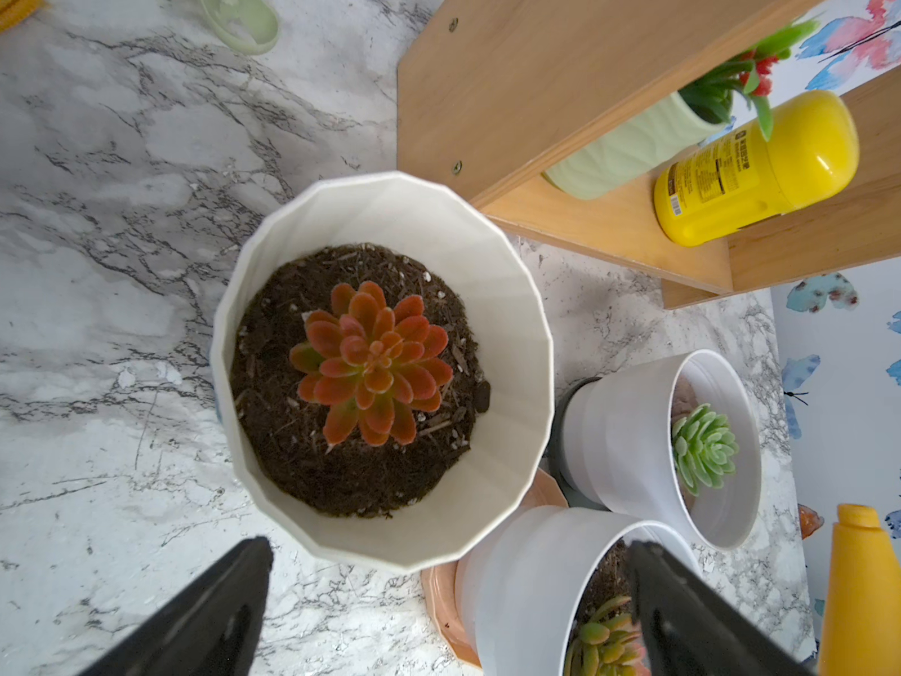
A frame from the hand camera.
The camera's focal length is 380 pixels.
How far are the fingers' ends from the succulent located at (377, 372)? No need to be exact. Answer: Distance is 7 cm.
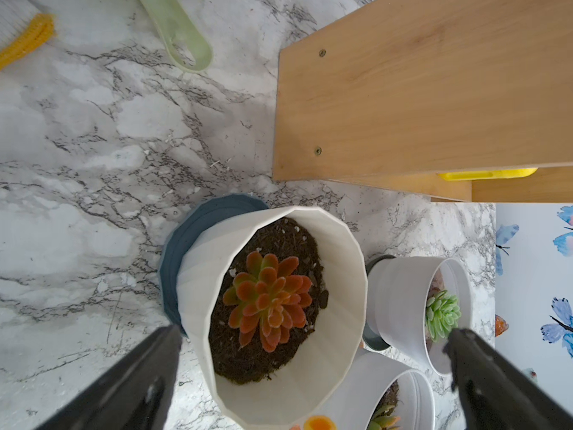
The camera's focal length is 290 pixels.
How far are the fingers' ends from the succulent located at (268, 296)? No need to be exact. Answer: Distance is 12 cm.
